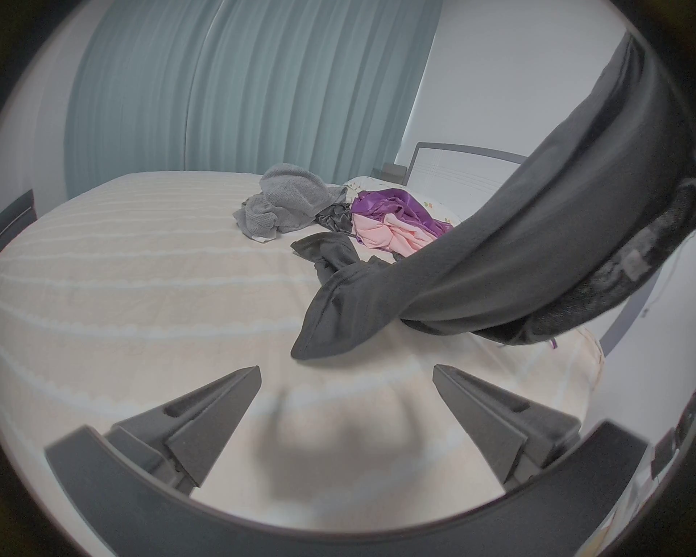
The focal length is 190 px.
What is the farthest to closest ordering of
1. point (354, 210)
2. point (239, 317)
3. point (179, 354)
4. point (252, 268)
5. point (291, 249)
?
1. point (354, 210)
2. point (291, 249)
3. point (252, 268)
4. point (239, 317)
5. point (179, 354)

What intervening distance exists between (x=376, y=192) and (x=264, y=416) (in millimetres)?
467

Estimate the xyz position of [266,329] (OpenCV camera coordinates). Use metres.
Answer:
(-0.079, 0.050, 0.172)

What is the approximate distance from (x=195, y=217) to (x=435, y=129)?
1432mm

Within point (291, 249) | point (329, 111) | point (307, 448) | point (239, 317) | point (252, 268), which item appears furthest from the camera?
point (329, 111)

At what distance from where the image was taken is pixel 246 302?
19.1 centimetres

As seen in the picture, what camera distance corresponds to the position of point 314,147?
1240 mm

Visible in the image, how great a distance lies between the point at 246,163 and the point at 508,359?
168.9 cm

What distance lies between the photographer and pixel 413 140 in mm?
1210

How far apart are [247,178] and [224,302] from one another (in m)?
0.895

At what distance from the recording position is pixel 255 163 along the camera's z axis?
1.185 metres

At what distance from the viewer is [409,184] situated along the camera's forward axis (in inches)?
47.98

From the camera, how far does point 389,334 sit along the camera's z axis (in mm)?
206

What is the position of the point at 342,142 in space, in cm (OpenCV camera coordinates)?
(-3.6, -107.5, 128.3)

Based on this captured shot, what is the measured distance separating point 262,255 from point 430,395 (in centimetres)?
28.3

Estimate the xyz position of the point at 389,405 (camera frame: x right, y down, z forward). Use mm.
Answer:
(36, 106, 137)

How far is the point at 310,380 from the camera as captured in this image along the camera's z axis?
0.142m

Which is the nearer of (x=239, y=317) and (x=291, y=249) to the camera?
(x=239, y=317)

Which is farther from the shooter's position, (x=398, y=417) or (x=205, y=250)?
(x=205, y=250)

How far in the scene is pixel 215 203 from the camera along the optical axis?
42.1 centimetres

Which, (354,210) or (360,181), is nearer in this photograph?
(354,210)

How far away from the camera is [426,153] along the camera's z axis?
1.048 metres

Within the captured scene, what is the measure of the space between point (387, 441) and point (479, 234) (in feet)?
0.497
